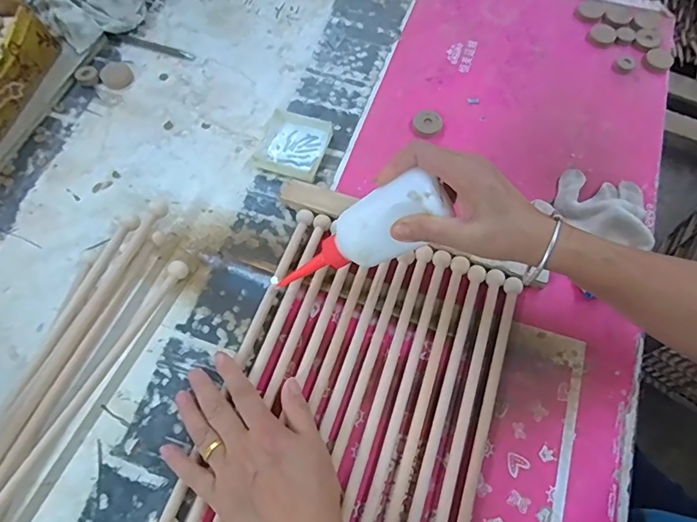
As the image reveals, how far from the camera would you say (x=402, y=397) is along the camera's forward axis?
434mm

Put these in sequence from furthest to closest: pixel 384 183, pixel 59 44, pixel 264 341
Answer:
pixel 59 44 → pixel 264 341 → pixel 384 183

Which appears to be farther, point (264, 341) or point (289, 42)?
point (289, 42)

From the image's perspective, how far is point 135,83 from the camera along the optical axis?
0.608 metres

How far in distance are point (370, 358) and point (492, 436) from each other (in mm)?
133

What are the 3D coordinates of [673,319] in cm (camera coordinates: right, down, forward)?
(25.7, 4.6, 34.5)

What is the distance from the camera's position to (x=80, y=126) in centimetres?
58.6

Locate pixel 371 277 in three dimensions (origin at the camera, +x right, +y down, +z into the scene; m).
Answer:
(0.026, 0.018, 0.483)

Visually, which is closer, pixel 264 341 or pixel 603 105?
pixel 264 341

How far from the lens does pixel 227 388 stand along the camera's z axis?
423 mm

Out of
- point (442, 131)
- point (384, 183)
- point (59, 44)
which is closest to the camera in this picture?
point (384, 183)

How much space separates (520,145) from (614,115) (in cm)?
12.9

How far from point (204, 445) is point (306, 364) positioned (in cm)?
11.0

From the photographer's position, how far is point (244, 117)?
583mm

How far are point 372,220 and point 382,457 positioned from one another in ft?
0.693

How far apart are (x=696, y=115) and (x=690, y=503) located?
1.162 m

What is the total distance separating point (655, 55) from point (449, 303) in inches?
17.48

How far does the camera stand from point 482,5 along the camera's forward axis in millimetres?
633

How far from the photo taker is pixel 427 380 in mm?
438

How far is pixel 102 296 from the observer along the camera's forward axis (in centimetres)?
48.2

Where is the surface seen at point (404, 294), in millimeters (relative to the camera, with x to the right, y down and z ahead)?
(59, 34, 472)

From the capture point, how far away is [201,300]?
1.592 feet
